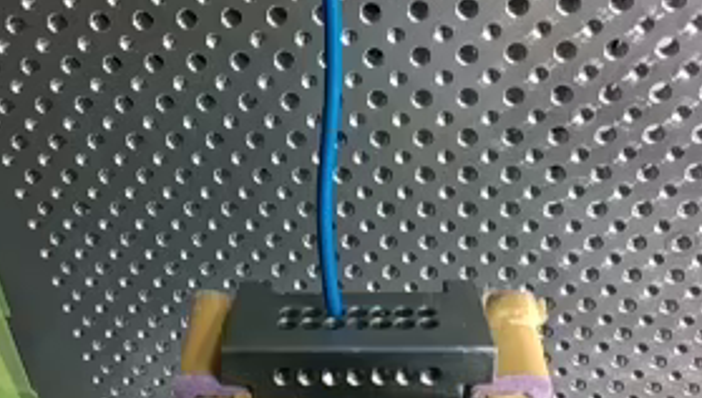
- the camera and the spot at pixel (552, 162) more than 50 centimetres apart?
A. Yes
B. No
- B.
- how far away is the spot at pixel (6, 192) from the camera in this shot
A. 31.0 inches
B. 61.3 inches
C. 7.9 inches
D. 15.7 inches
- D.
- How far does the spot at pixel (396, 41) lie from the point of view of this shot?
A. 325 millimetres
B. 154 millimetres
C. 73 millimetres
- A.
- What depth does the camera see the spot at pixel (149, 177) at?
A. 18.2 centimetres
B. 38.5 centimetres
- B.
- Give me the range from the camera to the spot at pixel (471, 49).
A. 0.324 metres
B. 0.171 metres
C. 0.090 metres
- A.
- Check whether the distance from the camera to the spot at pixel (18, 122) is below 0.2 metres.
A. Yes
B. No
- B.
